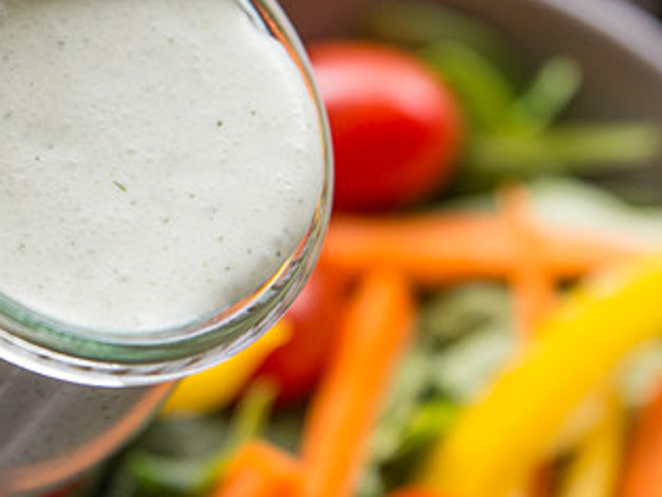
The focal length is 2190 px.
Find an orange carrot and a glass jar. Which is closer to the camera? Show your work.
Orange carrot: at (464, 245), depth ≈ 44.6 cm
Glass jar: at (11, 344), depth ≈ 28.1 cm
Comparison: 28.1 < 44.6
Closer to the camera: glass jar
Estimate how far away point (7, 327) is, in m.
0.28
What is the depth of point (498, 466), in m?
0.41
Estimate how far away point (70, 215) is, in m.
0.29
